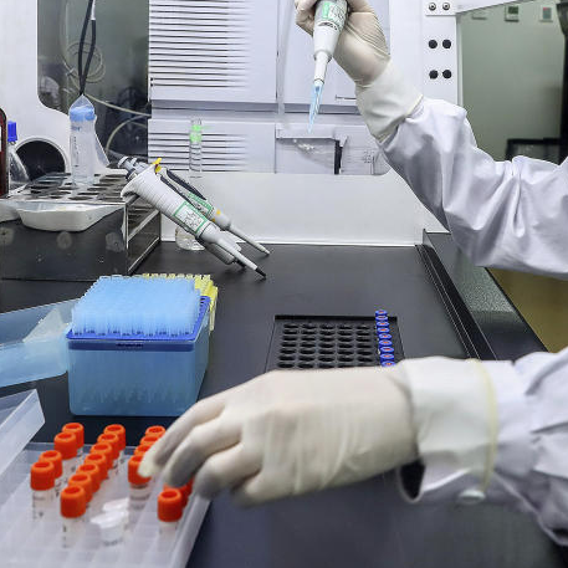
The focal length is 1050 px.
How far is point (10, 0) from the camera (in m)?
1.563
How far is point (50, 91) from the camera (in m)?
1.597
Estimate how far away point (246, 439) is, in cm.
67.9
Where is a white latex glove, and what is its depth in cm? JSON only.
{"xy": [290, 434], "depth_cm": 68.3}
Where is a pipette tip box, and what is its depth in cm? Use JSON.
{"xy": [138, 371], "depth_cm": 89.2}
